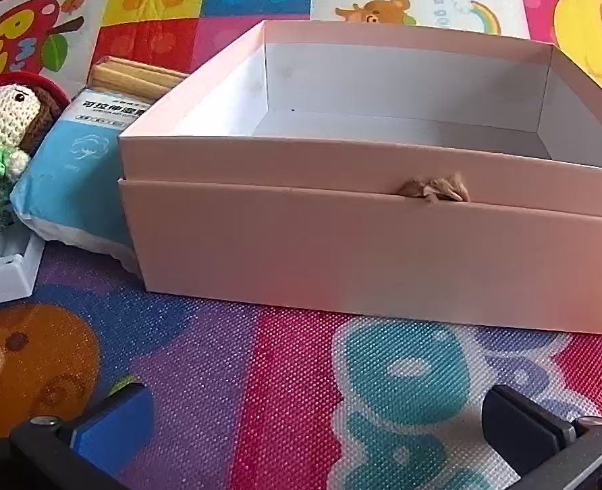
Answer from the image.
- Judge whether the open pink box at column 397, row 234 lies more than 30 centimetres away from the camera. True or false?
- False
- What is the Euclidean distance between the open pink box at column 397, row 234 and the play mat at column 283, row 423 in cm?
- About 6.8 centimetres
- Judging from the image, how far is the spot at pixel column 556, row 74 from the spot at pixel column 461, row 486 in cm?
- About 25.2 centimetres
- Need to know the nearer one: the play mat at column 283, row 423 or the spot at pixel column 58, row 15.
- The play mat at column 283, row 423
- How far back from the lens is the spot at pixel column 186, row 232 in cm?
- About 17.2 centimetres
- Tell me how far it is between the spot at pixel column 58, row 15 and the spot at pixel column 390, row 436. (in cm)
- About 49.1 centimetres
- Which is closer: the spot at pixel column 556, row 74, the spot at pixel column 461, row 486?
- The spot at pixel column 461, row 486
